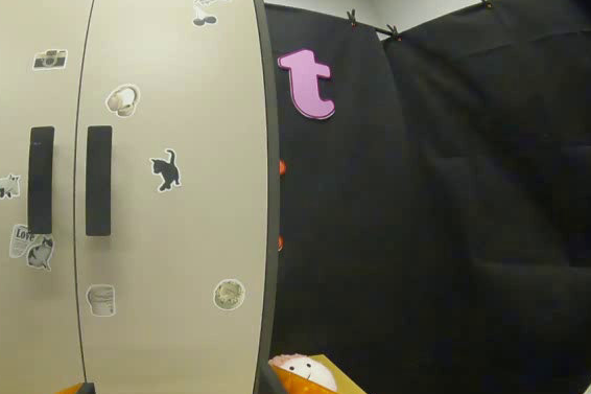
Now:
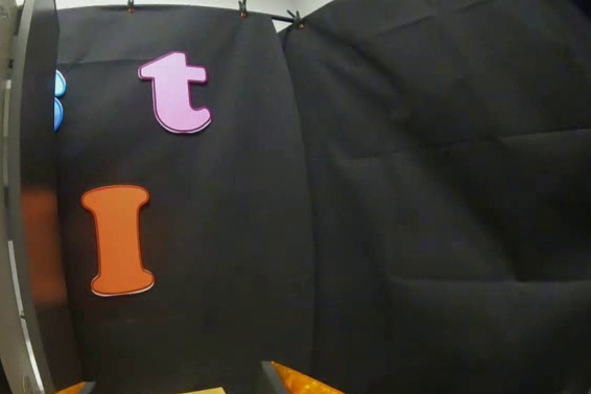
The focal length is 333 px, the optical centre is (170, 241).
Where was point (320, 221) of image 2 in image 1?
[415, 207]
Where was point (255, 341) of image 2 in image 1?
[357, 304]
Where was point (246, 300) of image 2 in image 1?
[356, 265]
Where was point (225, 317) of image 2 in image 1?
[337, 278]
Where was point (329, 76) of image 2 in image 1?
[424, 86]
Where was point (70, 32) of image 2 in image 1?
hidden
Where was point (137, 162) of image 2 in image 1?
hidden
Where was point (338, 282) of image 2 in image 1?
[426, 261]
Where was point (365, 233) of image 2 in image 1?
[451, 219]
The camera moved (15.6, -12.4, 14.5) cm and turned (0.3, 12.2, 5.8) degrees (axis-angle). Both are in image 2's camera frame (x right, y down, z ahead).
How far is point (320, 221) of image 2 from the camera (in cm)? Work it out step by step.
Same point in image 1: (415, 207)
Lens distortion: too large to triangulate
Depth ~ 86.5 cm
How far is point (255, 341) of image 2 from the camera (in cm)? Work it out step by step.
Same point in image 1: (357, 304)
Lens distortion: too large to triangulate
Depth ~ 80.3 cm
